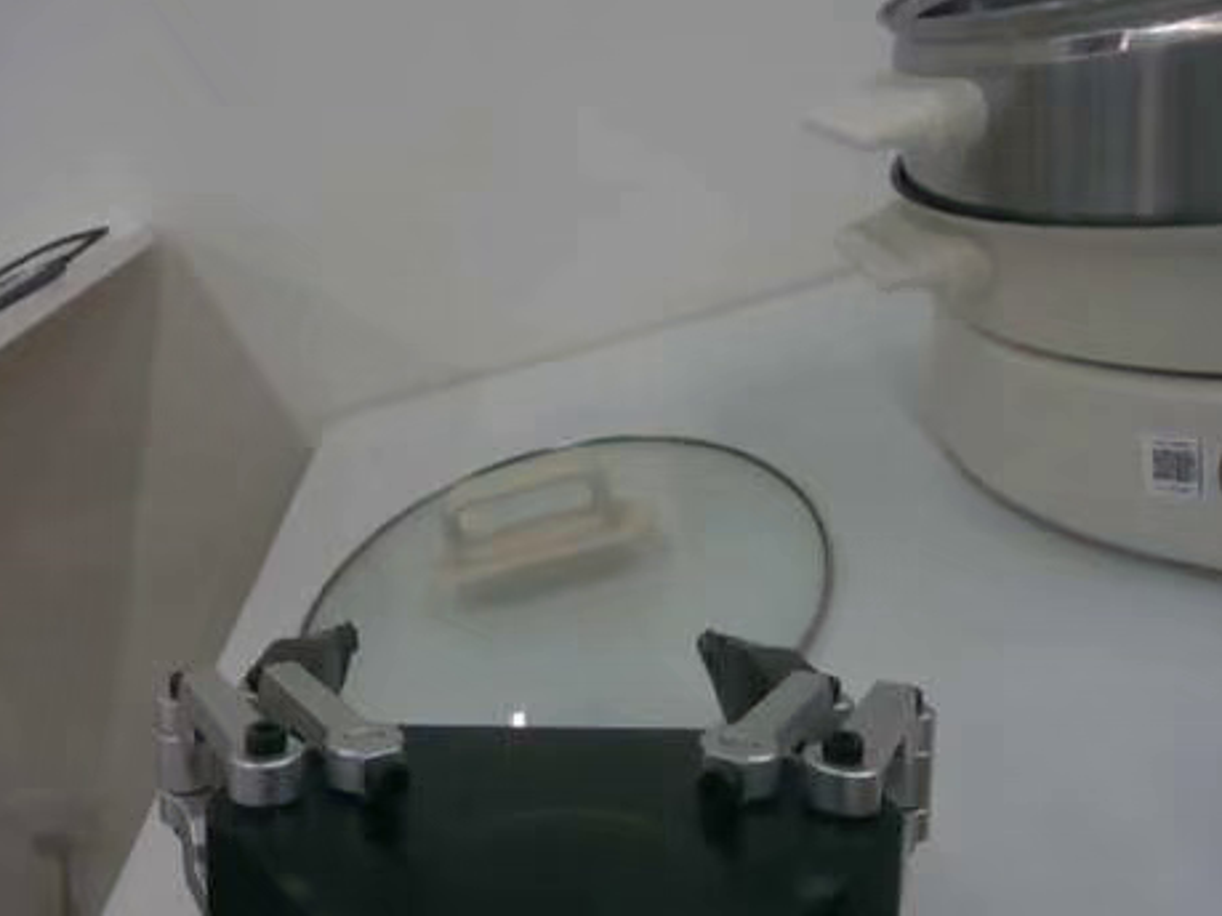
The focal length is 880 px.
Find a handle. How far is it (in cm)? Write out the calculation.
Pixel: (909, 110)
Edge pixels: (815, 113), (986, 113)
Span in pixels = 986 - 815 = 171 px
True span ~ 6.8 cm
Distance = focal length * true span / span in pixels = 880 * 6.8 / 171 = 35.0 cm
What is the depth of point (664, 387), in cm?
62.1
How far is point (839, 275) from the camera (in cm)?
69.1
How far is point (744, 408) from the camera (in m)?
0.561
